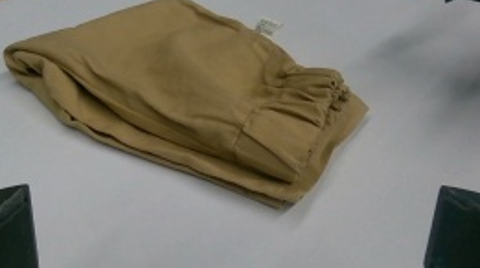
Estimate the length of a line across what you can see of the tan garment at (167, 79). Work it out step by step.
True size ≈ 22.1 cm
Opposite edges: (54, 31), (331, 151)
Size in pixels = √((331 - 54)² + (151 - 31)²) = 302 px
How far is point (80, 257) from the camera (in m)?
0.193
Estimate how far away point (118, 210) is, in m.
0.216
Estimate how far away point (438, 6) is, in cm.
45.7
